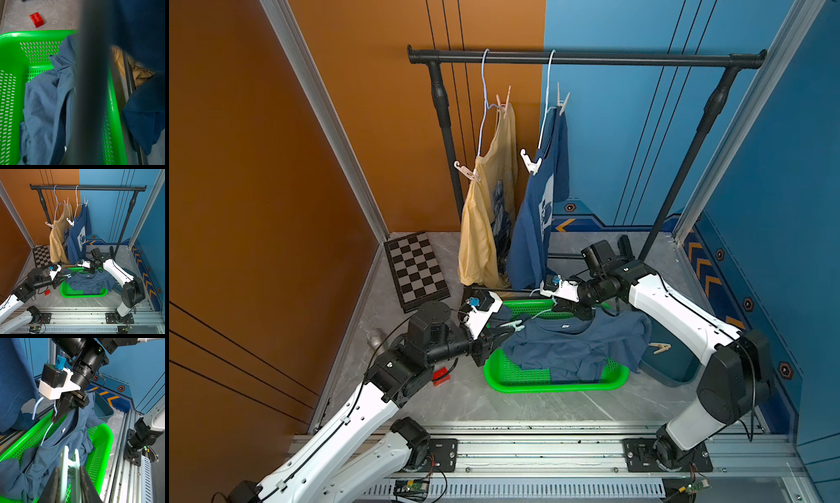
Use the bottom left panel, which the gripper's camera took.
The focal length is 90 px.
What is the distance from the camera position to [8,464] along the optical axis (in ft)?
0.698

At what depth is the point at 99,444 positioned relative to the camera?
16.25 inches

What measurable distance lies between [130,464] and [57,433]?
354 millimetres

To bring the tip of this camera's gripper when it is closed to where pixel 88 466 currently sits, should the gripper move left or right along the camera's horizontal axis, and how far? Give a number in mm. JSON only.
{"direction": "right", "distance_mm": 31}

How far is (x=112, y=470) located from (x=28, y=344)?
0.818m

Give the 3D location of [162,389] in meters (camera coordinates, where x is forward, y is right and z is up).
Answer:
(0.607, 0.463, 0.170)

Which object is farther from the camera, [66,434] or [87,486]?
[66,434]

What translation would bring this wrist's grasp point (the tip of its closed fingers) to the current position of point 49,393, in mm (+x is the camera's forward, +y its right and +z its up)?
(47, -40, 90)

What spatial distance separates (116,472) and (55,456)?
10.64 inches

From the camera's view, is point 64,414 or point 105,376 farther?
point 105,376

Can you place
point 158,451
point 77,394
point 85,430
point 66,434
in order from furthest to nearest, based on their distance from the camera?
1. point 158,451
2. point 85,430
3. point 66,434
4. point 77,394

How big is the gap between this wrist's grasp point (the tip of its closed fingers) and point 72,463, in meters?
0.007

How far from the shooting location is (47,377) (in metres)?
0.135

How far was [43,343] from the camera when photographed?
0.650 m

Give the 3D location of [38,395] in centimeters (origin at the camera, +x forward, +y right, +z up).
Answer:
(15.4, -7.9, 4.1)

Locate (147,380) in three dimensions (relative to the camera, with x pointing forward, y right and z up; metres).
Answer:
(0.610, 0.384, 0.228)

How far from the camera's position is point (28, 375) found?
4.93 inches

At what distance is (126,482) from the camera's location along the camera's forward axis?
1.268 feet

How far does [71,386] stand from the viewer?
18.5 centimetres

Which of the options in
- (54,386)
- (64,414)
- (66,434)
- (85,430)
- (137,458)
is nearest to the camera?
(54,386)

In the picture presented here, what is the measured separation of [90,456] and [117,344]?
13.66 inches

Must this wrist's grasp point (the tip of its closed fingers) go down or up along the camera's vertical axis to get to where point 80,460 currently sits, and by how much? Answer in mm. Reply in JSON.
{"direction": "down", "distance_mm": 96}

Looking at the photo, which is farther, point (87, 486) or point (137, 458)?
point (137, 458)

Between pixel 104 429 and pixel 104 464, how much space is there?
0.149 metres

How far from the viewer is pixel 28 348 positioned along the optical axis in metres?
0.559

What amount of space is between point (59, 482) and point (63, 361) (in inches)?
5.80

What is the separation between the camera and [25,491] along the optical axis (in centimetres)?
20.8
